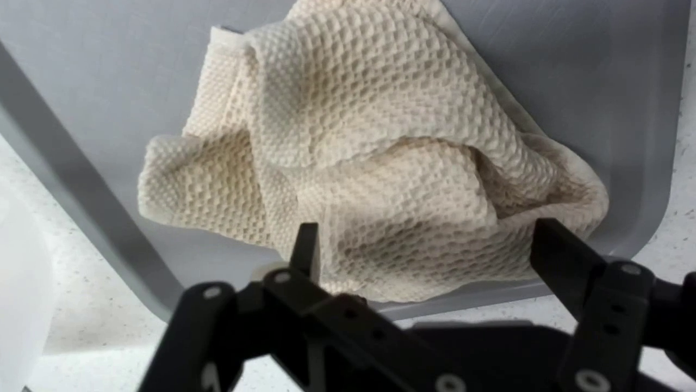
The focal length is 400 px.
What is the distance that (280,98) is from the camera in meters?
0.153

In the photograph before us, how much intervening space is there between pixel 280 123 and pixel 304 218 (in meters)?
0.049

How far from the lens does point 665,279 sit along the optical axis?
0.242m

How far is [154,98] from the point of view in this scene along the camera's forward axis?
197 mm

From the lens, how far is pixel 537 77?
17.9 cm

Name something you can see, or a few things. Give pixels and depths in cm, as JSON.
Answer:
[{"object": "beige waffle-weave cloth", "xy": [392, 108], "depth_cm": 15.9}]

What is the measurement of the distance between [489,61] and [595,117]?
0.194 feet

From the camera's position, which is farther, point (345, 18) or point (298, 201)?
point (298, 201)

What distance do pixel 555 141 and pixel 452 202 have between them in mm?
76

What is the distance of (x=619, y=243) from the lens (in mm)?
211

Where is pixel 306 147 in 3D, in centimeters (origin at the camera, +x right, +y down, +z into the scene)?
(-1.9, -1.9, 16.9)

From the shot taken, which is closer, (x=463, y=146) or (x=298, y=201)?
(x=463, y=146)

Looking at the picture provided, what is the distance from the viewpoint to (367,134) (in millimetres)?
159

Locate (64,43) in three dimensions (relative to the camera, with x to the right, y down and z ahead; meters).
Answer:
(-0.134, -0.069, 0.185)

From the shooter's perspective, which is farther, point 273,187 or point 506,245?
point 273,187

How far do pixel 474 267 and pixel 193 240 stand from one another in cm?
16.9

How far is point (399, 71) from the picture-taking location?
15.9 cm

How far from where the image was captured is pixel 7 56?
0.189 metres
